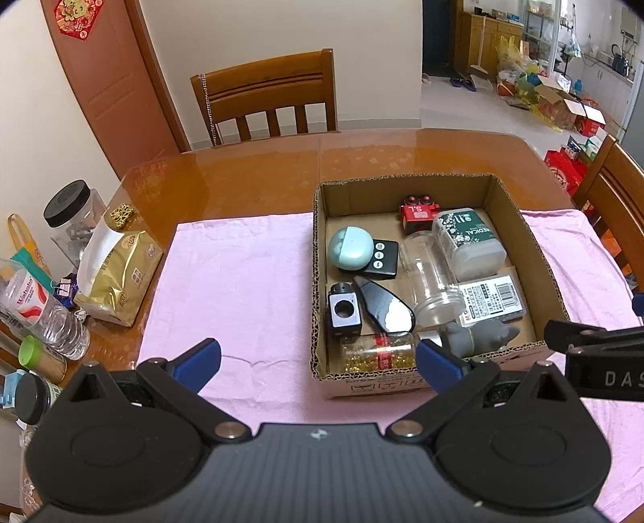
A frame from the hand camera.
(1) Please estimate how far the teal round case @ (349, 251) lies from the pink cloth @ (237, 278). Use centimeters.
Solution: 15.2 centimeters
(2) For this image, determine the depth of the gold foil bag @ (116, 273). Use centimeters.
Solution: 33.8 centimeters
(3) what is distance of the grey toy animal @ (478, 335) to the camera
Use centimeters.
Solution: 24.4 centimeters
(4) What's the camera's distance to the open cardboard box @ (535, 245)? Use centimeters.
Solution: 27.1 centimeters
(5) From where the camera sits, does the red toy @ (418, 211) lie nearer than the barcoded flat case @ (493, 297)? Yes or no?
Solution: no
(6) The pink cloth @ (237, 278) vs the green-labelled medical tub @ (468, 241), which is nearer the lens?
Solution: the green-labelled medical tub
